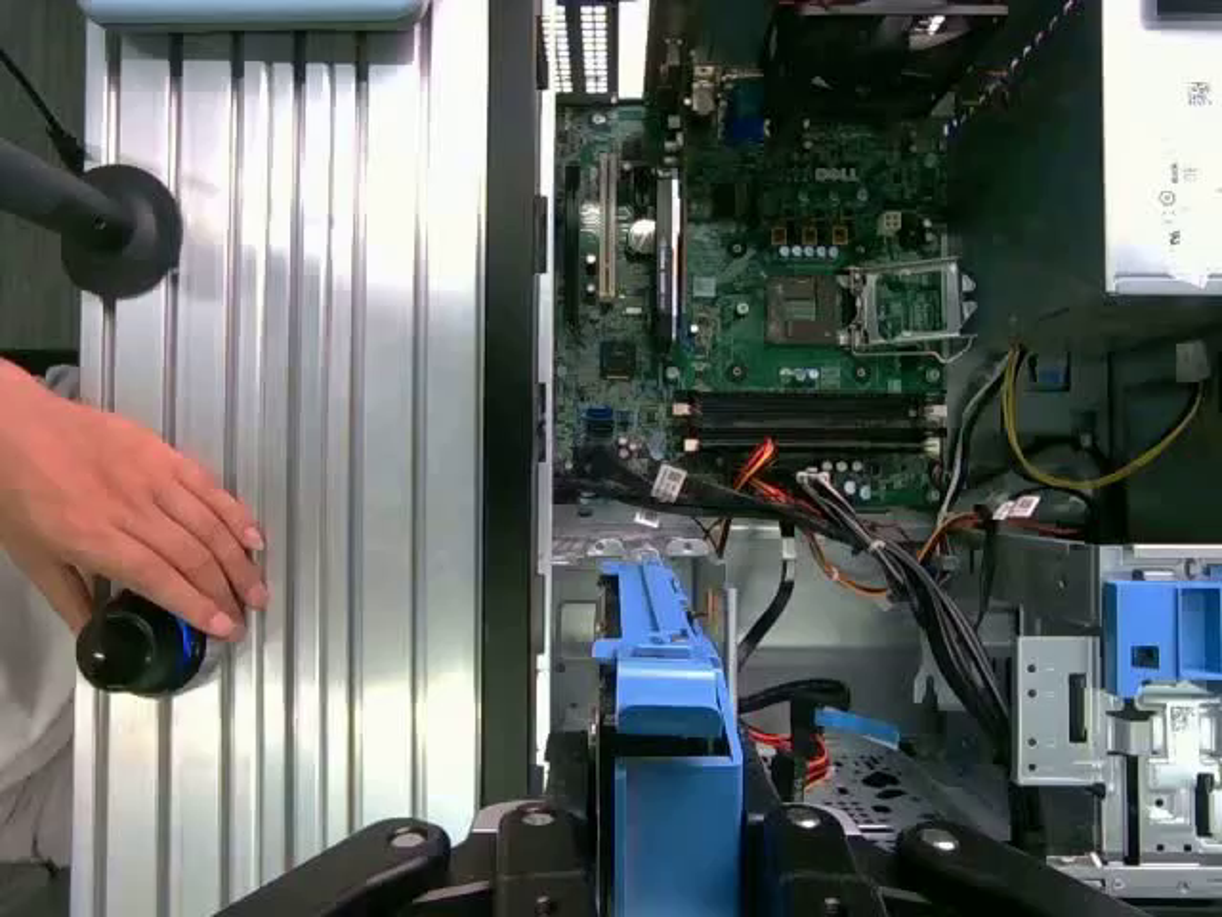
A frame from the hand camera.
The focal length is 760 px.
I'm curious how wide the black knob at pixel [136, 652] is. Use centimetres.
6.4 centimetres, roughly.
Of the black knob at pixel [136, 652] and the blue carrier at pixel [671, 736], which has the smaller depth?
The blue carrier is closer.
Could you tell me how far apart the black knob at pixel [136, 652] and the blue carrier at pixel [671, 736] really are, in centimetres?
I'd say 40.8 centimetres.
